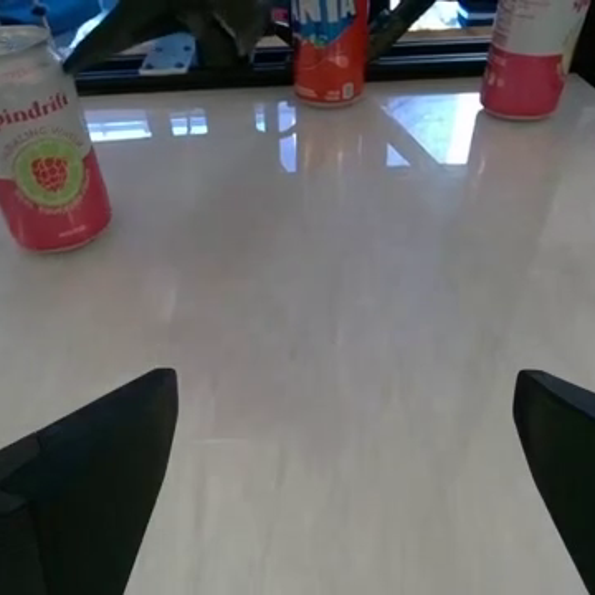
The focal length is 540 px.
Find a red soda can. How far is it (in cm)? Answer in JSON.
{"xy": [536, 25], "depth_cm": 41.0}
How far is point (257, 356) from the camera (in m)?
0.281
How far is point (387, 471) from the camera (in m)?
0.230
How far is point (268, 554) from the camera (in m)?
0.206
